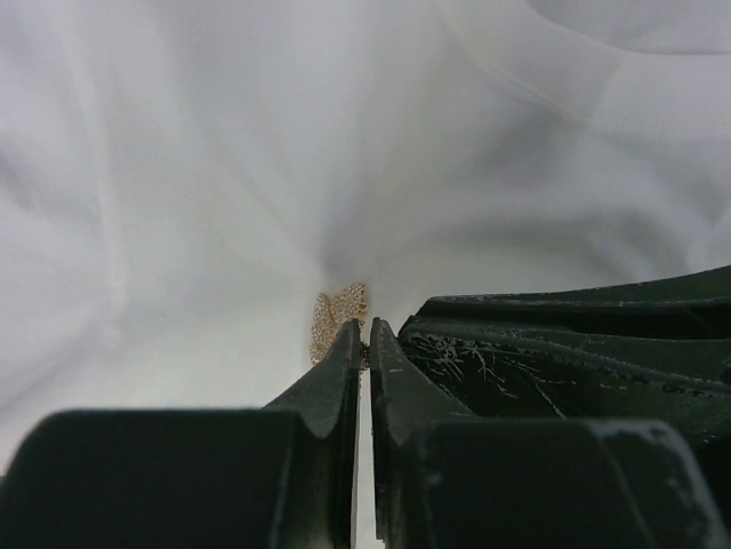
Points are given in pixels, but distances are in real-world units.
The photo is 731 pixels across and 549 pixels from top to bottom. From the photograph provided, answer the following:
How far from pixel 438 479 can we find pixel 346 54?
6.17 inches

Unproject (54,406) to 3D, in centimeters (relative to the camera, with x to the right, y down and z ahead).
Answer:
(-11.8, 4.8, 16.5)

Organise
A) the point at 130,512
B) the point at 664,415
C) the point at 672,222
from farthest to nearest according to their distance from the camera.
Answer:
the point at 672,222, the point at 664,415, the point at 130,512

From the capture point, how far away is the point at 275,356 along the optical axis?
0.571ft

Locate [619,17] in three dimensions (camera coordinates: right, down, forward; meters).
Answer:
(0.090, -0.094, 0.161)

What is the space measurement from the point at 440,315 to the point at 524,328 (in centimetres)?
2.7

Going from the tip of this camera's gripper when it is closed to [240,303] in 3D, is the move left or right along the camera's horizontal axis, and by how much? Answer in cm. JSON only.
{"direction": "left", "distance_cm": 4.8}

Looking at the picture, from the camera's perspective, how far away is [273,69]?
156mm

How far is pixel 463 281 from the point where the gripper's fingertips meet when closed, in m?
0.05

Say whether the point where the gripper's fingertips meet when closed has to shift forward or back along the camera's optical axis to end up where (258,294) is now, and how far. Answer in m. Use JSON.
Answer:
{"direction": "forward", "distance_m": 0.020}

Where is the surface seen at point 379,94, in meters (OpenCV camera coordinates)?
(0.003, -0.065, 0.160)

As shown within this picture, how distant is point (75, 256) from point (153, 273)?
0.03m

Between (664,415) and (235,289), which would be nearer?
(664,415)

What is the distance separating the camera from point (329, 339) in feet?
0.56

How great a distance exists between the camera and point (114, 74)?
152 millimetres

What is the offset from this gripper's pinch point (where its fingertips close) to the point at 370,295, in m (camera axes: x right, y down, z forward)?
(0.001, -0.011, 0.024)

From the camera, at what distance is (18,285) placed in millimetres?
162

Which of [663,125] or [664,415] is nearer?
[664,415]

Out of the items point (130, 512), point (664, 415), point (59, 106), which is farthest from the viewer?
point (59, 106)

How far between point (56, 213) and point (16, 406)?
0.238ft

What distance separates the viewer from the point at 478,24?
0.16 meters

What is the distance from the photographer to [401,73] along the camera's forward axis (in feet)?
0.52

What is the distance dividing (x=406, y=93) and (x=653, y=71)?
93 millimetres

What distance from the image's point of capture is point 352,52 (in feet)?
0.51

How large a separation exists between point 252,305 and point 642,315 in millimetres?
127

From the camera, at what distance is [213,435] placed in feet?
0.11

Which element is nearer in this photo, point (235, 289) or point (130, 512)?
point (130, 512)
